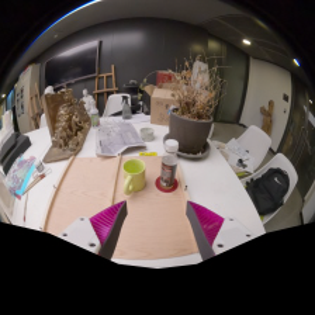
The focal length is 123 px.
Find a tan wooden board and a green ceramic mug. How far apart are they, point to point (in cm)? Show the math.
Tan wooden board: at (85, 190), depth ≈ 41.2 cm
Green ceramic mug: at (134, 174), depth ≈ 38.1 cm
Difference in the image plane ≈ 22.8 cm
Depth difference = 41.2 − 38.1 = 3.1 cm
Straight-line distance = √(difference in the image plane² + depth difference²) = √(22.8² + 3.1²) = 23.0 cm
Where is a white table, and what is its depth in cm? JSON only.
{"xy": [225, 176], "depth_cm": 52.6}
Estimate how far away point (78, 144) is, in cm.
61.1
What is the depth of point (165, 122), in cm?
91.2
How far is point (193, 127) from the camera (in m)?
0.517
